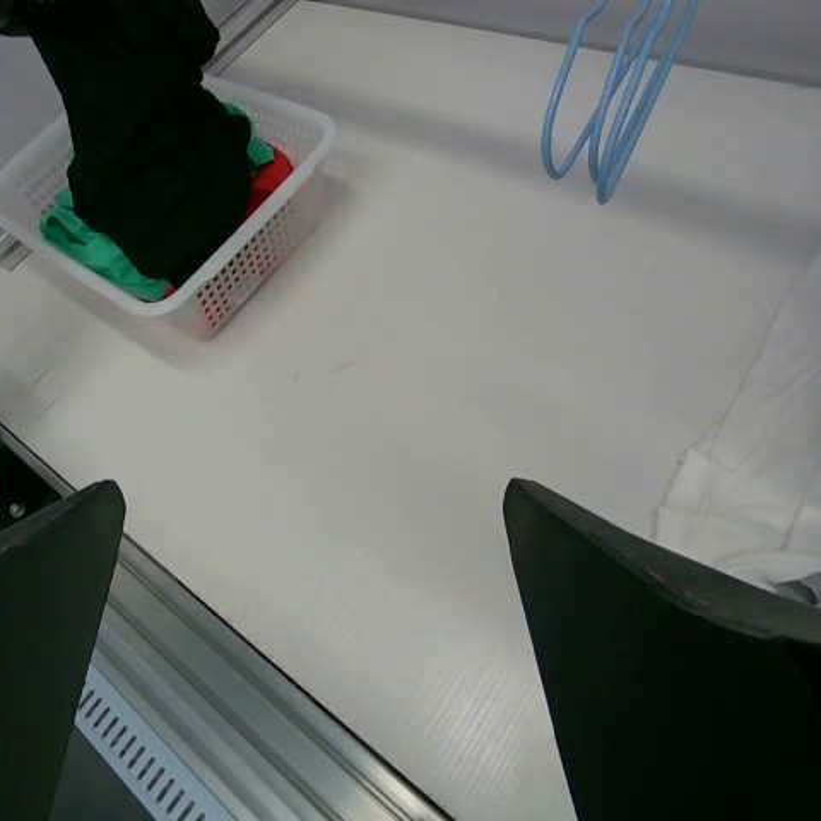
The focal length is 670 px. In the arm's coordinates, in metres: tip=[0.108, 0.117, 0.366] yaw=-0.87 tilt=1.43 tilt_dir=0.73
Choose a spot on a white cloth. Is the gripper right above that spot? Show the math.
White cloth: at (765, 496)
Spot straight below the gripper: (459, 712)
Error right in the picture: about 0.225 m
Error up in the picture: about 0.128 m
Picture right, in the arm's axes = (cos(yaw), sin(yaw)) = (cos(-0.87), sin(-0.87)) = (0.645, -0.764)
Picture up, in the arm's axes = (-sin(yaw), cos(yaw)) = (0.764, 0.645)
Move = error right * picture right + error up * picture up = 0.225 * (0.645, -0.764) + 0.128 * (0.764, 0.645) = (0.243, -0.089) m
New position = tip + move = (0.108, 0.117) + (0.243, -0.089) = (0.351, 0.028) m
Distance to move = sqrt(0.243^2 + (-0.089)^2) = 0.259 m
Lined up (within 0.02 m)? 0.259 >= 0.02, so no
